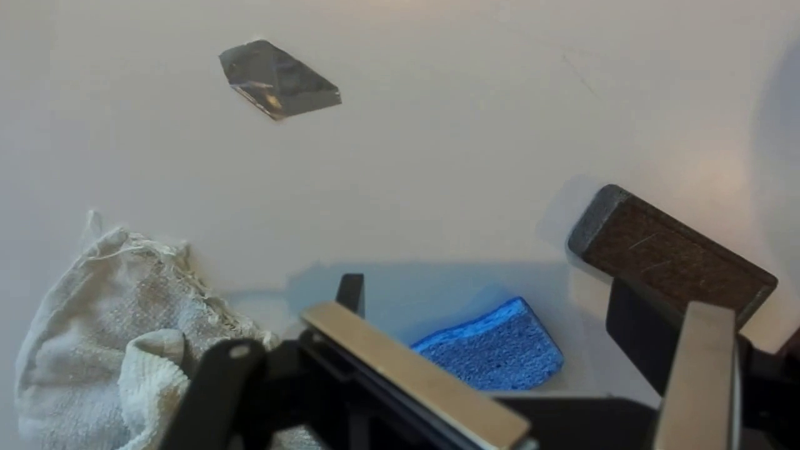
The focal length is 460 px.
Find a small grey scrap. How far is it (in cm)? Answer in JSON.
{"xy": [278, 81], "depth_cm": 28.6}
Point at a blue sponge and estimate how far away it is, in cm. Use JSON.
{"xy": [500, 350], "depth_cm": 32.4}
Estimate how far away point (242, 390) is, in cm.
9.0
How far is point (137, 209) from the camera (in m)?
0.314
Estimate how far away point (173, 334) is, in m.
0.326
